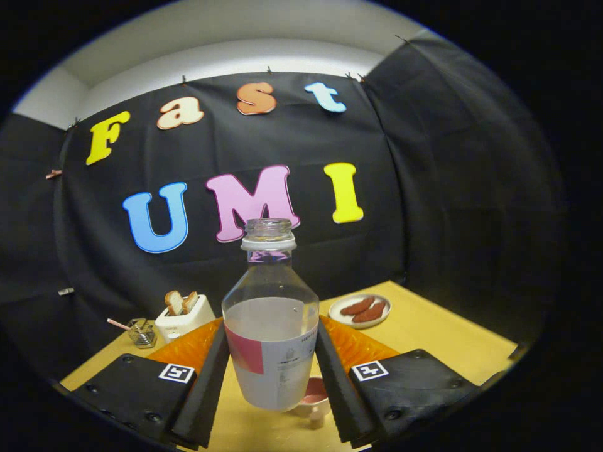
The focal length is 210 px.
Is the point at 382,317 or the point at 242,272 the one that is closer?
the point at 382,317

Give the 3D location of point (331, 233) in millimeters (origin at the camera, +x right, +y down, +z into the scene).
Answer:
(131, 38, 894)

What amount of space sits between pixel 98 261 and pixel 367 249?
1.293m

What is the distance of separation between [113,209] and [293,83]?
1.198 metres

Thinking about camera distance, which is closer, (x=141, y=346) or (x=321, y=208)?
(x=141, y=346)

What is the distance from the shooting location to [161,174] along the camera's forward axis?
70.2 cm

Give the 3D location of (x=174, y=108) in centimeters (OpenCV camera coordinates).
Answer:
(-60.4, -69.4, 72.0)

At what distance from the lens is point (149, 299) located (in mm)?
657

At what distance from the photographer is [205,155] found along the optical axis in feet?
2.490

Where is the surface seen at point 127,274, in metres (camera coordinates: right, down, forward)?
(-0.749, 0.239, 0.632)

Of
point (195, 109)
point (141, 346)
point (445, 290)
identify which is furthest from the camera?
point (445, 290)

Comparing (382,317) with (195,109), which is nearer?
(382,317)

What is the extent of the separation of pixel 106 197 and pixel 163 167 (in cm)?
33.9

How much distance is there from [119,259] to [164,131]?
71.0cm

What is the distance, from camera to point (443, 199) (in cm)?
83.0

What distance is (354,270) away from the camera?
3.034ft

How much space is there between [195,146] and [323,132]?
1.982 ft

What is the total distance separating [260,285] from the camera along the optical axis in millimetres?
110

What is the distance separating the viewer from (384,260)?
980 mm

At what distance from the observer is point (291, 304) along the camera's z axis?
4.16 inches

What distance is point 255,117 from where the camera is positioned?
82.6 cm

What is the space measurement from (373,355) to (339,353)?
19mm

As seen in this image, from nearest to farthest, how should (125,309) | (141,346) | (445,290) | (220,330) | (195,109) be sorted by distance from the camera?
1. (220,330)
2. (141,346)
3. (125,309)
4. (195,109)
5. (445,290)
